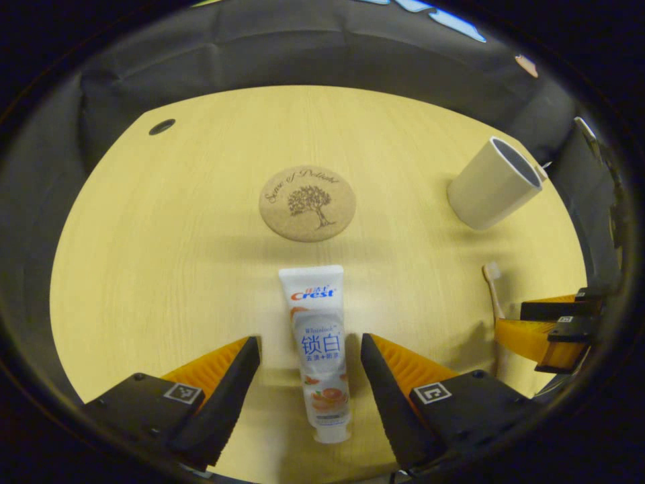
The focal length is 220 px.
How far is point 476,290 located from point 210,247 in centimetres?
28.7

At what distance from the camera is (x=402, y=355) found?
10.9 centimetres

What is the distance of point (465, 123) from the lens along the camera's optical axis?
38.9 centimetres

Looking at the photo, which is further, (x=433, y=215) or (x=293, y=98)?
(x=293, y=98)

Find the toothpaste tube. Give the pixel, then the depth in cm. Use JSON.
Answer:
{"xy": [318, 349], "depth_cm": 13.2}

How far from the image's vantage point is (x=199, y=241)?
0.592ft

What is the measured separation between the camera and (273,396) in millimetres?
129

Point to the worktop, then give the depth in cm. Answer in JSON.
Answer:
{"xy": [164, 242], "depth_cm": 17.4}

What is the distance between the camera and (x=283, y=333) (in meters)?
0.156

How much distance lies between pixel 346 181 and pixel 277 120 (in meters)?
0.176

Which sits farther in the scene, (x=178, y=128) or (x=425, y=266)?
(x=178, y=128)

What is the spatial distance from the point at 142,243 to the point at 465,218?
0.378 metres

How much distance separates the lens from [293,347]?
0.151m

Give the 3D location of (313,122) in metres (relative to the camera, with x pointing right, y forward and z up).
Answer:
(-0.011, 0.282, 0.212)

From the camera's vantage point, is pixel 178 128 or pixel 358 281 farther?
pixel 178 128

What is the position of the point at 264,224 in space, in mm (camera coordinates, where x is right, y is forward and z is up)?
(-55, 196, 19)

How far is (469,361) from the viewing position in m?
0.154

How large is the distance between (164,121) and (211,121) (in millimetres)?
141

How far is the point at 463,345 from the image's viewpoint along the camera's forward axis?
163mm

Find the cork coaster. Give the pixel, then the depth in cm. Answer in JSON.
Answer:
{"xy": [306, 203], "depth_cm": 20.8}
